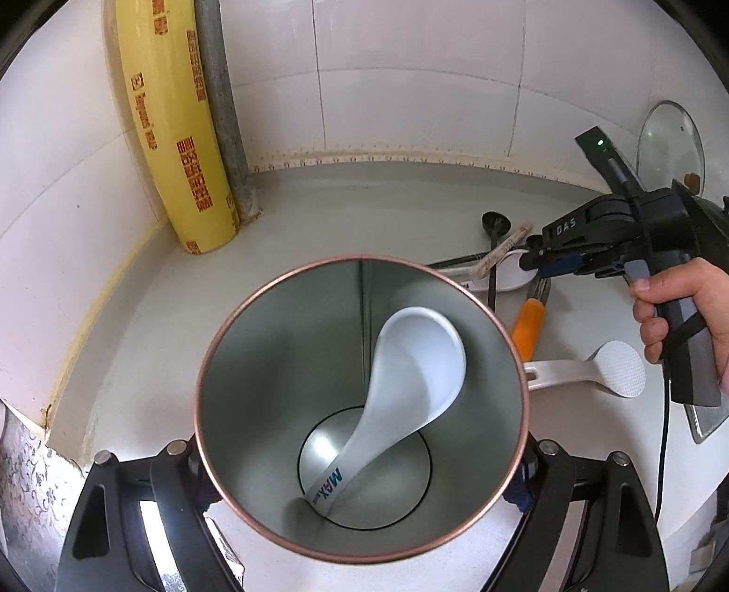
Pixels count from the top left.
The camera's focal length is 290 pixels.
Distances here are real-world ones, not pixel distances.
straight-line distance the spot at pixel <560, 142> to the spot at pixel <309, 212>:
44.5 centimetres.
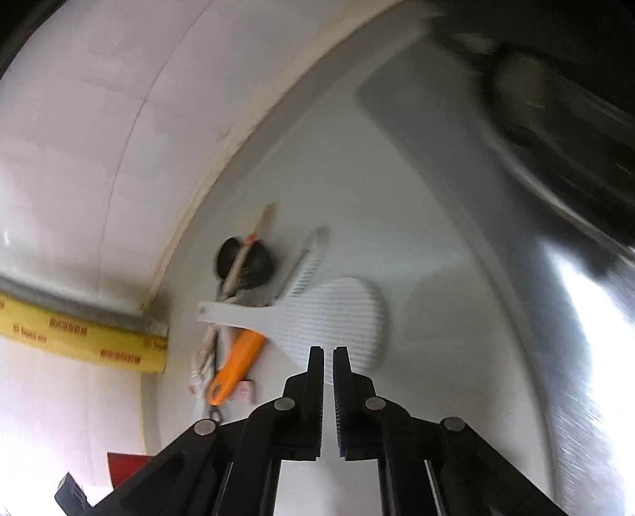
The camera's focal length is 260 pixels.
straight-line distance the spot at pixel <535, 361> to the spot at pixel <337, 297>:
12.4 centimetres.
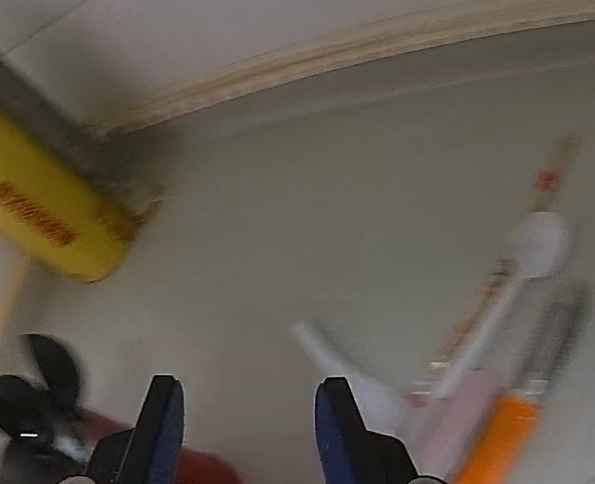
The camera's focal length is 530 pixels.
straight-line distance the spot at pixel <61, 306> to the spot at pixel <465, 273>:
40.5 centimetres.
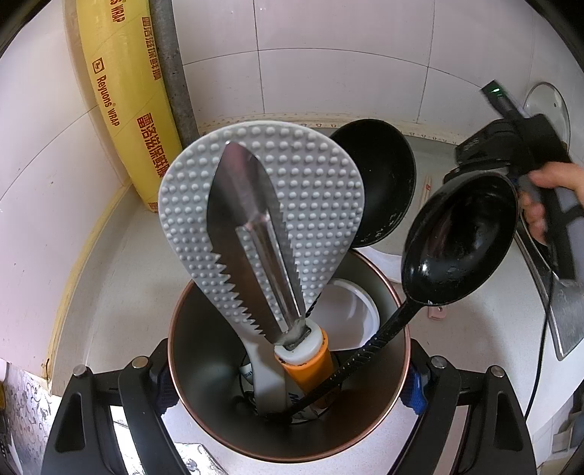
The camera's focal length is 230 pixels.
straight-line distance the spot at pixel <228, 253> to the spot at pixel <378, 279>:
6.2 centimetres.
